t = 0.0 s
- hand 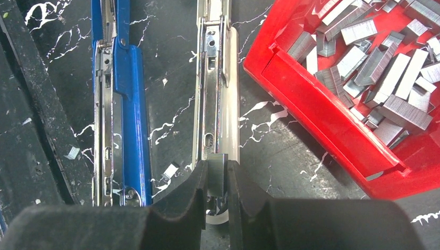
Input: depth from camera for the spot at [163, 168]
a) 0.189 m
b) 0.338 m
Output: a)
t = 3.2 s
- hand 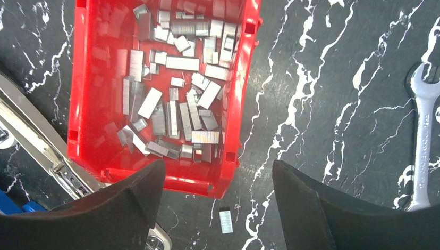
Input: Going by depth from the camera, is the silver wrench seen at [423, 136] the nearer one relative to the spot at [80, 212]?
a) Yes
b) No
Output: b)
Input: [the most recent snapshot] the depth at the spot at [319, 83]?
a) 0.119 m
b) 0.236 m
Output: b)
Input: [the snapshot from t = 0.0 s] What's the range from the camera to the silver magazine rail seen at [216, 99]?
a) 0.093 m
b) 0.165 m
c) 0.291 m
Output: b)
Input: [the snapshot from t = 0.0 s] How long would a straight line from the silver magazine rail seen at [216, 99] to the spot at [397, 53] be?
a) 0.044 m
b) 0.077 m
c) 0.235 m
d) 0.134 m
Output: d)
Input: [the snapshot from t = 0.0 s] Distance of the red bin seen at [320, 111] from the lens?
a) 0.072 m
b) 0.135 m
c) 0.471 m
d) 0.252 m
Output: b)
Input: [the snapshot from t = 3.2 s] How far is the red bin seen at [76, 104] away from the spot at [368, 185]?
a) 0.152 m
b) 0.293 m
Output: b)
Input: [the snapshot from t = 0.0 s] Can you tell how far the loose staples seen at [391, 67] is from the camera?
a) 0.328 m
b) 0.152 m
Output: b)
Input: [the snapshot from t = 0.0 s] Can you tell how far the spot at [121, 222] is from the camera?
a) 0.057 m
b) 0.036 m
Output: b)
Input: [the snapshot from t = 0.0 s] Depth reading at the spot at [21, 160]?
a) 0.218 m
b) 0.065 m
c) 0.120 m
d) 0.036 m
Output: a)
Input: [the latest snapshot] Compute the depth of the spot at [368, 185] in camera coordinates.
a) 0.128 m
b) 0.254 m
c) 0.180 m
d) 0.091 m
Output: b)
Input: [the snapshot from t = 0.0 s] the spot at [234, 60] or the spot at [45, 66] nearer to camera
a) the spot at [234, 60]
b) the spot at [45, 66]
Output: a)
